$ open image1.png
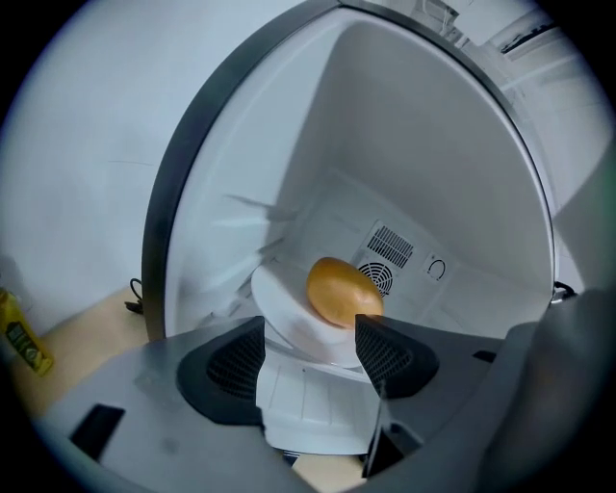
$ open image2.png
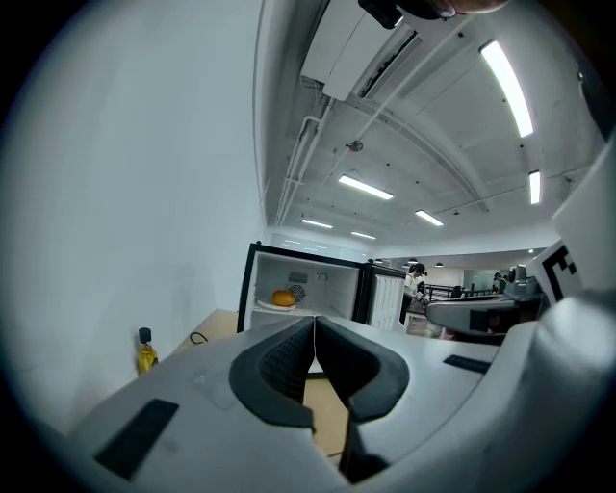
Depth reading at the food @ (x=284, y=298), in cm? Estimated at 51.5 cm.
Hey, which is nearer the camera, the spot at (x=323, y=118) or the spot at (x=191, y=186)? The spot at (x=191, y=186) is closer.
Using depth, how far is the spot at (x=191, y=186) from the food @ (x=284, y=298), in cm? Around 54.0 cm.
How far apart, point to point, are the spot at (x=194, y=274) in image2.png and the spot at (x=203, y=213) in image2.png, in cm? About 28.6 cm apart.
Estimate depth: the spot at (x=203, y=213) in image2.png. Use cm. It's 56.5 cm away.
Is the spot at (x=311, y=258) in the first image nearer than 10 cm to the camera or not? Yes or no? no
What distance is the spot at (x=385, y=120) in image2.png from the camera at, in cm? Close to 151.6 cm.
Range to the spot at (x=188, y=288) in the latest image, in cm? Estimated at 50.7 cm.
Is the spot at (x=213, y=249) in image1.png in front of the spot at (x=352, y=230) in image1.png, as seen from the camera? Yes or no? yes
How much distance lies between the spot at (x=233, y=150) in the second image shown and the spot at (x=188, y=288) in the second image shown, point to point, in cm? ~75.4 cm
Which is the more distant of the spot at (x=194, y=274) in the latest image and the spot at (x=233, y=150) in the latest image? Probably the spot at (x=233, y=150) in the latest image.
